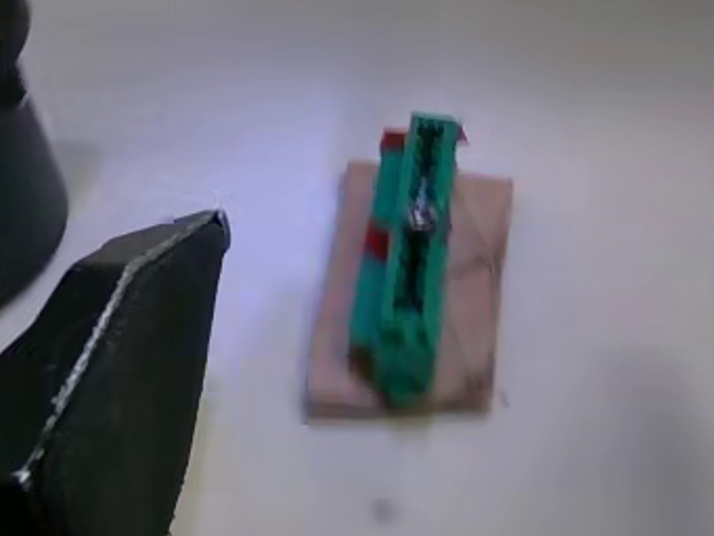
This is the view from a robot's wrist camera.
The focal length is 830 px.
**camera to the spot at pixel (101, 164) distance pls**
15.7 centimeters

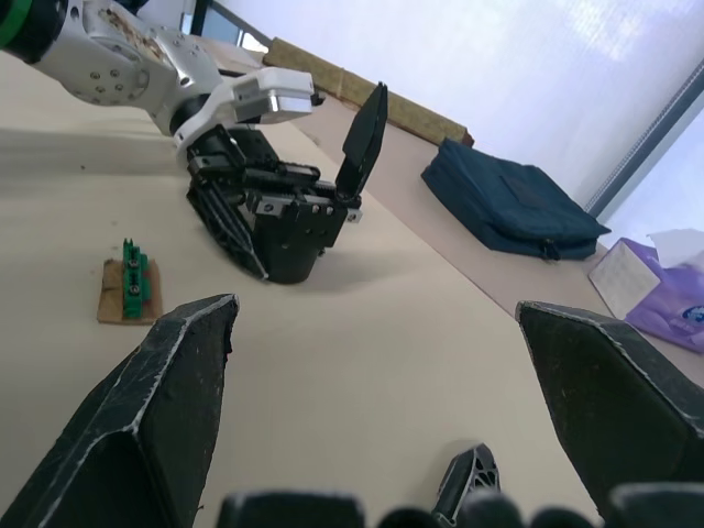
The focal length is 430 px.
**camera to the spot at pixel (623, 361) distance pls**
6.8 centimeters

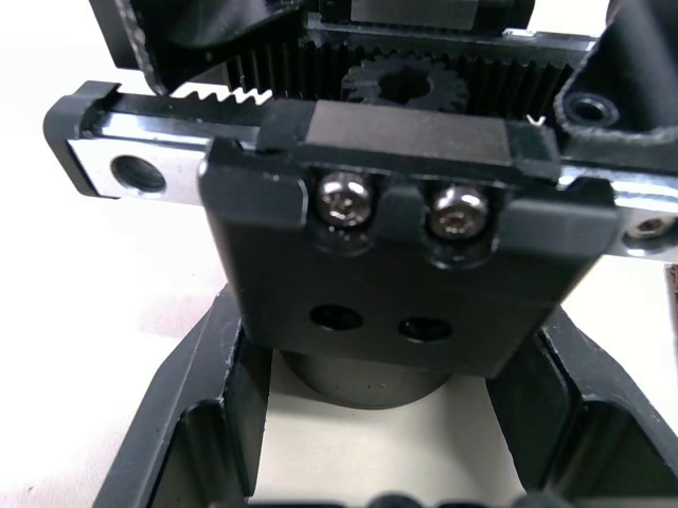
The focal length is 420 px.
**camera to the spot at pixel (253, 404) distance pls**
7.0 centimeters

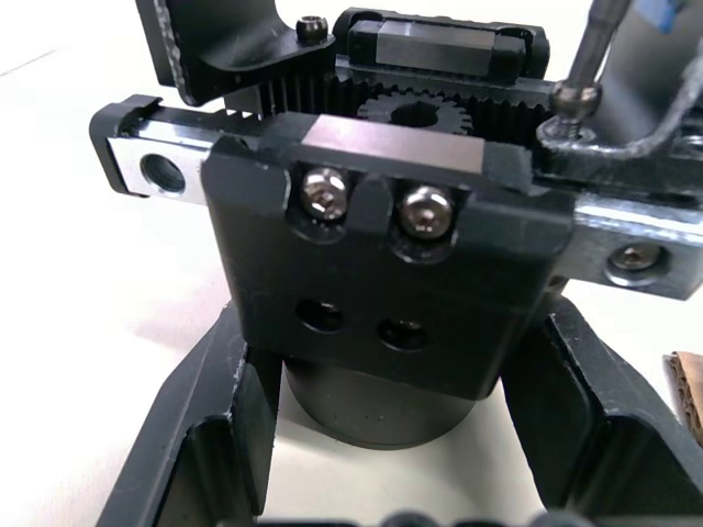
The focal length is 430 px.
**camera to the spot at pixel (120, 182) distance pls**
6.4 centimeters

